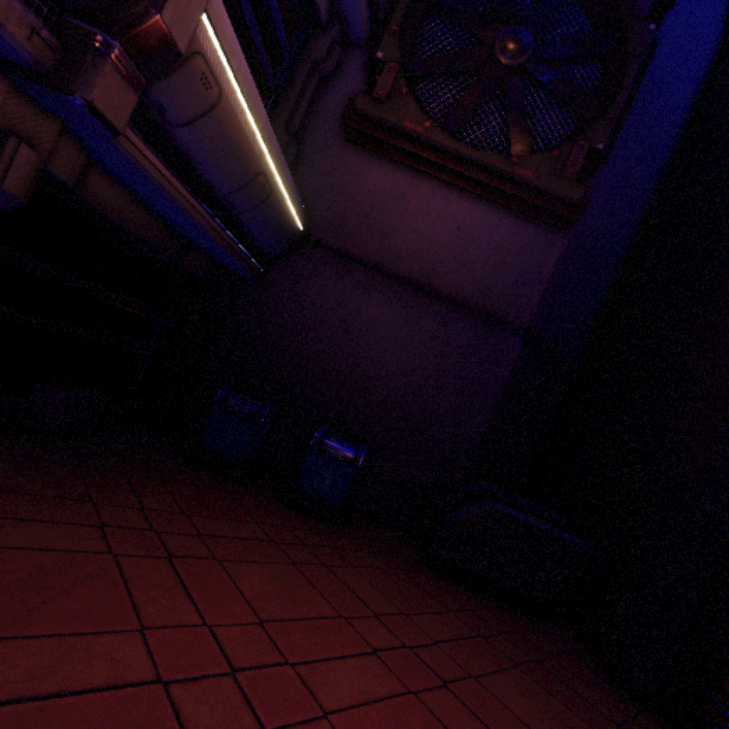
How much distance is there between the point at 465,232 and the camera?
8.08m

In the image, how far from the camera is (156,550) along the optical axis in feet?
12.0

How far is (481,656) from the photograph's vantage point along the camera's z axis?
4190mm

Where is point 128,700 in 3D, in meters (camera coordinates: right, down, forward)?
(-1.19, 1.70, 2.15)

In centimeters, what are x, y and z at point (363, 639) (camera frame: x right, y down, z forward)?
(-1, 233, 361)

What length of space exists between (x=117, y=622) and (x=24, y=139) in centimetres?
357

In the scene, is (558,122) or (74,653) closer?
(74,653)

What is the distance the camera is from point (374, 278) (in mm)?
8078

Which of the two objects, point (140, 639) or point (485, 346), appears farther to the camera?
point (485, 346)

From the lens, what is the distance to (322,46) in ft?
26.0

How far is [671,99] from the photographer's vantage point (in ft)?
31.1

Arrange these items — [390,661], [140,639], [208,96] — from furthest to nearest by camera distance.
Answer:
1. [208,96]
2. [390,661]
3. [140,639]

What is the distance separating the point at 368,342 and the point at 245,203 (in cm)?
308

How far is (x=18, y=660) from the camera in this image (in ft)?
7.01

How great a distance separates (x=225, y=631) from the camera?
299cm

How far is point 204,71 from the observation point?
4.02 m

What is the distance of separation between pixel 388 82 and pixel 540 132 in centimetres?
268

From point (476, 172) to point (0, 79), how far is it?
6143mm

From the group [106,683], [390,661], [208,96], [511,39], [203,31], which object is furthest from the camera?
[511,39]

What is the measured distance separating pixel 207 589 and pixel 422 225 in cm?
675

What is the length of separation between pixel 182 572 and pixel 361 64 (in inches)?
345

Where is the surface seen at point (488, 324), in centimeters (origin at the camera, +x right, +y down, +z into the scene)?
(221, -69, 792)

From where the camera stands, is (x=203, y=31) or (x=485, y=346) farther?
(x=485, y=346)
